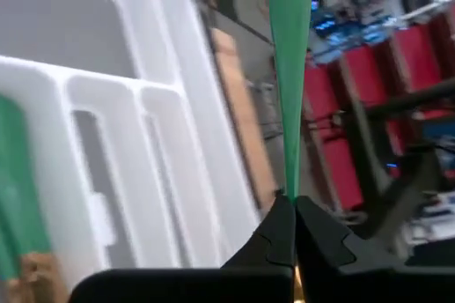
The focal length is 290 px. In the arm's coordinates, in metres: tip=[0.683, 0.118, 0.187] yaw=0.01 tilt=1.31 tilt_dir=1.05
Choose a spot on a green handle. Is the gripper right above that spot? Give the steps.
Green handle: at (289, 172)
Where the gripper would land: (47, 268)
Offset right in the image ≈ -0.017 m (measured in the arm's xy plane; from this camera angle, the point appears right of the landing spot)
Offset up in the image ≈ 0.005 m
Image right, in the arm's axes = (cos(yaw), sin(yaw)) = (cos(0.01), sin(0.01)) = (1.000, 0.010)
Image up, in the arm's axes = (-sin(yaw), cos(yaw)) = (-0.010, 1.000)
Move = offset right * image right + offset up * image up = -0.017 * (1.000, 0.010) + 0.005 * (-0.010, 1.000) = (-0.017, 0.005) m
New position = tip + move = (0.683, 0.118) + (-0.017, 0.005) = (0.666, 0.123) m
Length of the move = sqrt((-0.017)^2 + 0.005^2) = 0.018 m
Lined up (within 0.02 m)? 0.018 < 0.02, so yes
